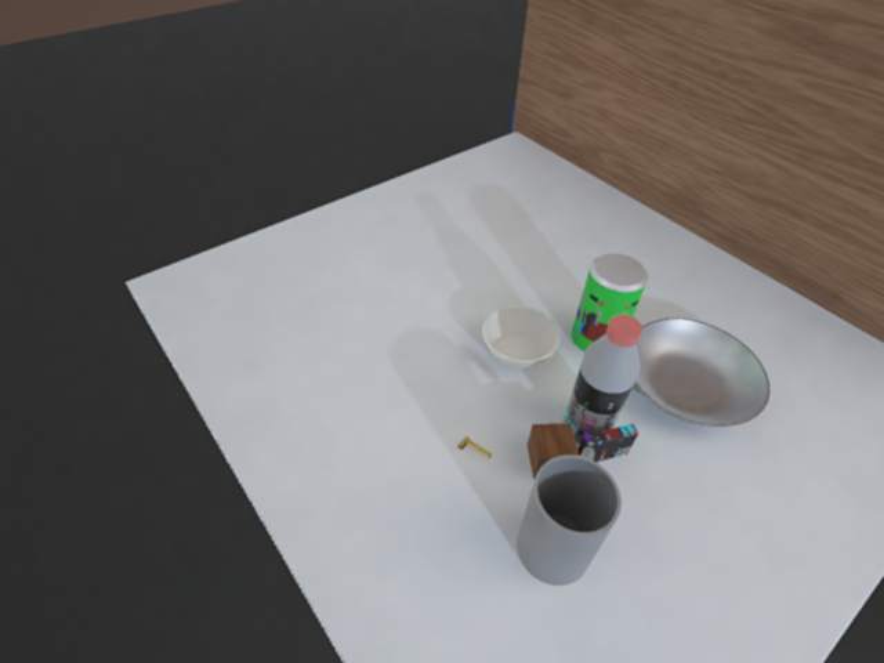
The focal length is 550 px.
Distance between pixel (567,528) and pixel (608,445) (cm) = 9.6
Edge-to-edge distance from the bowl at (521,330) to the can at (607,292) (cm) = 2.7
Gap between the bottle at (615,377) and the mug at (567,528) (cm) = 5.2
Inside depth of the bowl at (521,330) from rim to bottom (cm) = 3.4
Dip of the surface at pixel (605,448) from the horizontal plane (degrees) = 89
